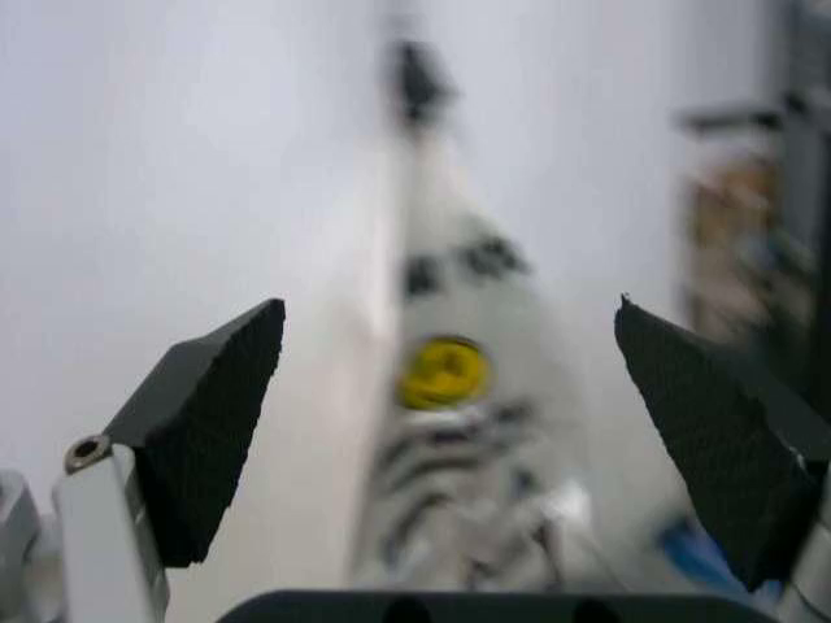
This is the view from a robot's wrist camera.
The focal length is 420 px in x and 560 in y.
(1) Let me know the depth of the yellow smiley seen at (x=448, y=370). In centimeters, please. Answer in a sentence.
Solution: Seen from the camera, the yellow smiley seen at (x=448, y=370) lies at a depth of 47.4 cm.
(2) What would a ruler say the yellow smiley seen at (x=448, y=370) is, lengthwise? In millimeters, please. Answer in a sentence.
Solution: End to end, the yellow smiley seen at (x=448, y=370) spans about 99 mm.
